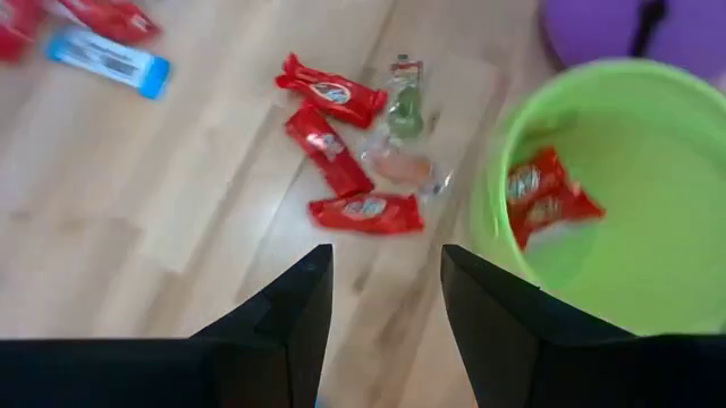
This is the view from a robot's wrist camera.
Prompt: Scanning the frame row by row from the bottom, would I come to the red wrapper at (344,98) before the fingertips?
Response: No.

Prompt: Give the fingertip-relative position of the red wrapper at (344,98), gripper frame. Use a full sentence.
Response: Using the gripper's own axes, the move from the fingertips to the red wrapper at (344,98) is 2.4 cm left, 3.1 cm up and 20.7 cm forward.

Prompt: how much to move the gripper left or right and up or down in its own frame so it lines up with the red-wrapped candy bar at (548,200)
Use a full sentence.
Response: The alignment correction needed for the red-wrapped candy bar at (548,200) in the gripper's own frame is 13.2 cm right and 4.1 cm down.

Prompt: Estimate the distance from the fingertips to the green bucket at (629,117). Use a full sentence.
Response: The gap from the gripper tips to the green bucket at (629,117) is around 21.0 cm.

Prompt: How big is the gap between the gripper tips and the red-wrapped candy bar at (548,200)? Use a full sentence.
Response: The straight-line distance between the gripper tips and the red-wrapped candy bar at (548,200) is 21.7 cm.

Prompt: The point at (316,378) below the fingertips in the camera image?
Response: Yes.

